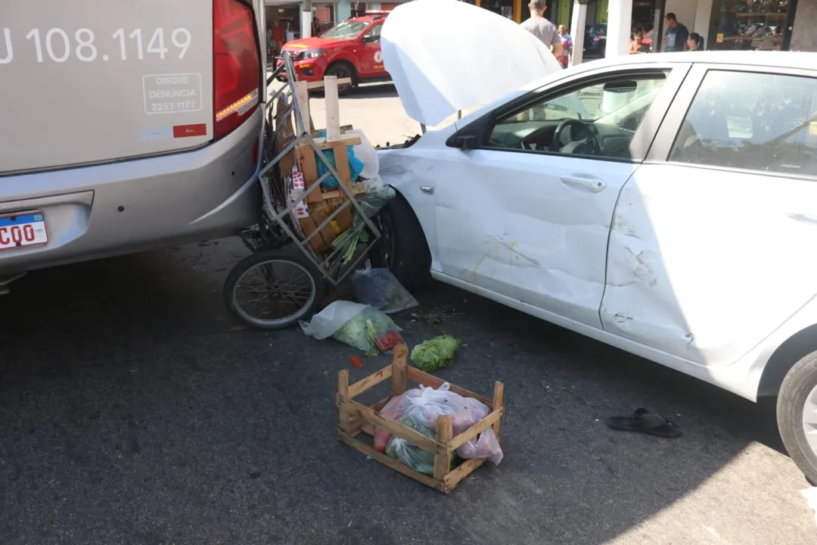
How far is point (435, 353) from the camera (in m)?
3.836
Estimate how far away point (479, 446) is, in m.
2.934
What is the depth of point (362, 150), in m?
4.539
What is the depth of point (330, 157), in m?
4.291
